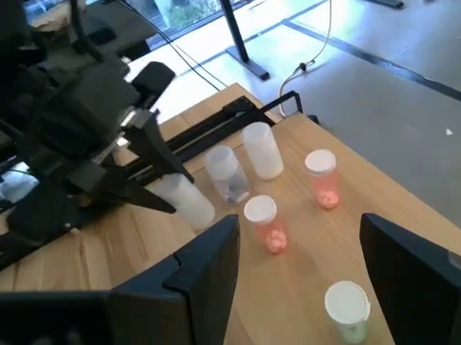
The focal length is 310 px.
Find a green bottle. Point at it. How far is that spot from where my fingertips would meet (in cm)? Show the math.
Where the fingertips would meet: at (306, 225), depth ≈ 10.9 cm
Green bottle: at (348, 309), depth ≈ 18.6 cm
Forward = object depth - fingertip depth = 18.6 - 10.9 = 7.7 cm
Right of the fingertips ≈ 3.2 cm
Down from the fingertips ≈ 6.4 cm
Straight-line distance = √(forward² + right² + down²) = √(7.7² + 3.2² + 6.4²) = 10.5 cm
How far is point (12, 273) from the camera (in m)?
0.56
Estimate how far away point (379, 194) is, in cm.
31.2
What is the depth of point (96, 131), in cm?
24.1
